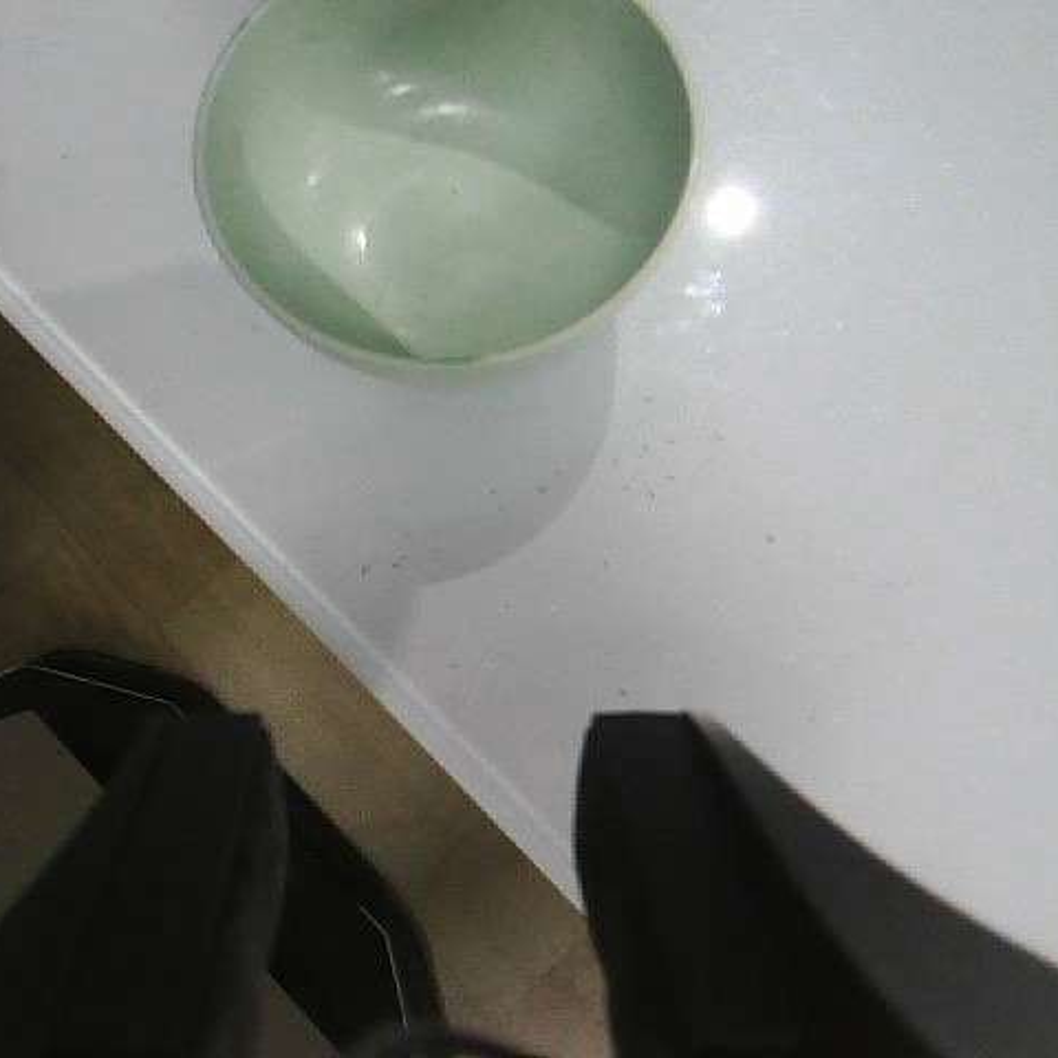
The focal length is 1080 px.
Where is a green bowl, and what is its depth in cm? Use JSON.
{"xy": [437, 181], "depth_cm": 33.5}
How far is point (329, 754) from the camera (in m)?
1.111
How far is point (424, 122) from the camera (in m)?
0.331
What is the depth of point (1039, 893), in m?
0.284
